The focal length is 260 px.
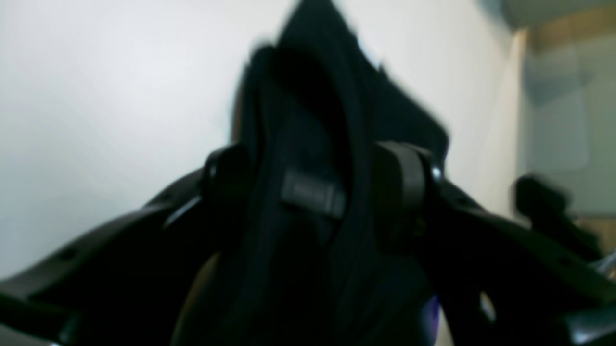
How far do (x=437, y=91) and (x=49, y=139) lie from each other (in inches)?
13.93

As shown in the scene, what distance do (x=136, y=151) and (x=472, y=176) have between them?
0.389 metres

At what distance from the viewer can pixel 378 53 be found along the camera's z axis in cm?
25.7

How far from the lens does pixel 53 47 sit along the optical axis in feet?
0.382

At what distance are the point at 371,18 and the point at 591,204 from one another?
1.816 ft

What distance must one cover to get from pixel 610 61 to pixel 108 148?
0.793 m

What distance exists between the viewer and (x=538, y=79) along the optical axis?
565 millimetres

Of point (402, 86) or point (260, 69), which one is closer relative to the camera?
point (260, 69)

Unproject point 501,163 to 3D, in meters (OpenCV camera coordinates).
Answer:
(0.319, -0.021, 0.441)

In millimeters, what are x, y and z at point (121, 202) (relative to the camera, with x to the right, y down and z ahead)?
(-92, 13, 125)

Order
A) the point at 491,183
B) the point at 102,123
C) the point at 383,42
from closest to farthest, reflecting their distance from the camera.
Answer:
the point at 102,123, the point at 383,42, the point at 491,183

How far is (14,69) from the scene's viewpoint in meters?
0.108

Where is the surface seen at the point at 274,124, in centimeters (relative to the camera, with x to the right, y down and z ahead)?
(-2.3, -3.0, 15.3)

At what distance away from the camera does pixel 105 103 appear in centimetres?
12.6

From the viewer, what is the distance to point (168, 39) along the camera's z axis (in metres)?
0.147

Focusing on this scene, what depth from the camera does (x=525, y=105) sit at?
1.832ft

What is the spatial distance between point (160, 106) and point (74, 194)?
5.7 centimetres

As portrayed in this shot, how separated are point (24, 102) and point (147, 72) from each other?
2.04 inches

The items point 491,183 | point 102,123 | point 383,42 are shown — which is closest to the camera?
point 102,123

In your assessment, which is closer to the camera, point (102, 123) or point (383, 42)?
point (102, 123)

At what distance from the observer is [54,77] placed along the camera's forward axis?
11.6cm

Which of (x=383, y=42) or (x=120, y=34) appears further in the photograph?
(x=383, y=42)

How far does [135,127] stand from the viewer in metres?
0.132
